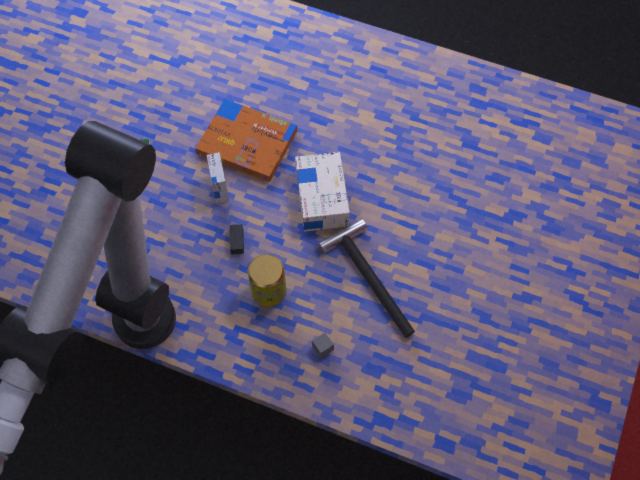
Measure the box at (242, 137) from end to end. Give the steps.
Actual size ~ 19.0 cm
Endpoints: (209, 125), (284, 153)
Apparent size = sqrt((284 - 209)**2 + (153 - 125)**2) = 80 px
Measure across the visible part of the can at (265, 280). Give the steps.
Actual size ~ 7.0 cm
Endpoints: (249, 282), (284, 278)
Apparent size = sqrt((284 - 249)**2 + (282 - 278)**2) = 35 px
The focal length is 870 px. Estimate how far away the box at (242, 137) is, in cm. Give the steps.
Distance = focal length * actual size / apparent size = 870 * 19.0 / 80 = 206.6 cm
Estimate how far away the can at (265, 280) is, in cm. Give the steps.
Distance = focal length * actual size / apparent size = 870 * 7.0 / 35 = 174.0 cm
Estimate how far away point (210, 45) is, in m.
2.148
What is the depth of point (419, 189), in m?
1.962
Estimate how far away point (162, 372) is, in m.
2.441
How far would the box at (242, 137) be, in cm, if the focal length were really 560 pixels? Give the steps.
Distance = focal length * actual size / apparent size = 560 * 19.0 / 80 = 133.0 cm
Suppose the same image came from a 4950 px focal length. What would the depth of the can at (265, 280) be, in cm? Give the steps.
Distance = focal length * actual size / apparent size = 4950 * 7.0 / 35 = 990.0 cm
